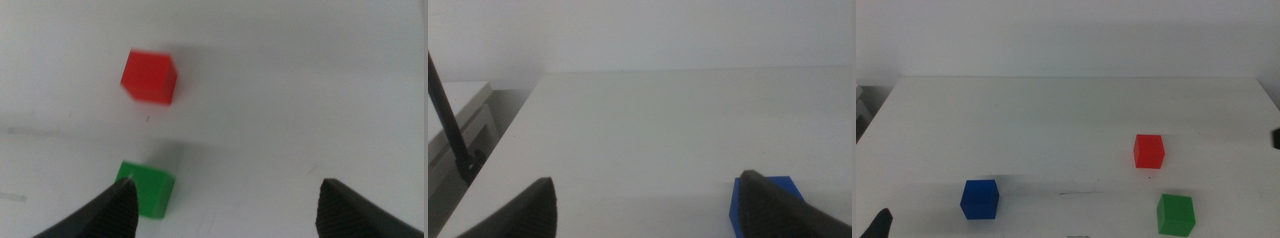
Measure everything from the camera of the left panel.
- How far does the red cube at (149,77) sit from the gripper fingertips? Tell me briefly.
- 9.4 in in a straight line.
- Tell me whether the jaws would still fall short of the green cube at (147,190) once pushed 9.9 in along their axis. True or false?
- False
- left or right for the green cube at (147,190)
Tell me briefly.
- Left, that's it.
